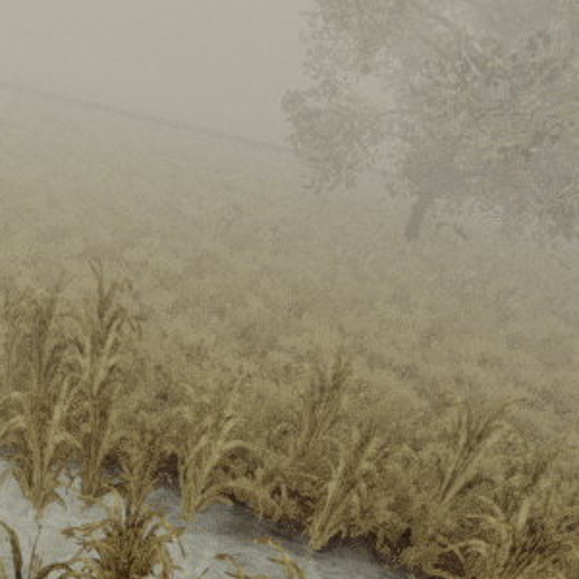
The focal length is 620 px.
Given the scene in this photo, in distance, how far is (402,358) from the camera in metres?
10.8

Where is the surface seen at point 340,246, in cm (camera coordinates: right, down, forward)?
(119, -99, 1713)

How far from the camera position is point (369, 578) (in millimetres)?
6028

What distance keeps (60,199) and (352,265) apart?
7682 millimetres

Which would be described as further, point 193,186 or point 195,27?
point 195,27

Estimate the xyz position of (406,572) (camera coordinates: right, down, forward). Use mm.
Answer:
(1192, 2904, 6214)

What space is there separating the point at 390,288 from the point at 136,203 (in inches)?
297

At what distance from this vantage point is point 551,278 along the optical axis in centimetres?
2040

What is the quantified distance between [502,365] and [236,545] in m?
7.96

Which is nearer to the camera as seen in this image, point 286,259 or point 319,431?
point 319,431

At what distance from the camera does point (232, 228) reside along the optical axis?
53.1ft

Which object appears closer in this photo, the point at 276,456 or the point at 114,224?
the point at 276,456

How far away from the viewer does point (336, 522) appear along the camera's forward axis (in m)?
5.85

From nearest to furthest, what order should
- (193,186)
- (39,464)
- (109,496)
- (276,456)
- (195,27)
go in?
1. (39,464)
2. (109,496)
3. (276,456)
4. (193,186)
5. (195,27)

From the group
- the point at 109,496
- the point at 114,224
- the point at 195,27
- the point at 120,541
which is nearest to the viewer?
the point at 120,541

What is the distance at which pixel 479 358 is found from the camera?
12.3 metres

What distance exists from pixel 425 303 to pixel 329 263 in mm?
2323

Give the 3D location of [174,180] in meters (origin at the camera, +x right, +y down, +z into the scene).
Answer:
(-3.80, -3.37, 20.51)

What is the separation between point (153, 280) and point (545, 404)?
720 centimetres

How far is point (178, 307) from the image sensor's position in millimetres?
10802

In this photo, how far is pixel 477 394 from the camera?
1053 centimetres

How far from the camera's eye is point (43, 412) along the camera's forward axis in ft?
15.9
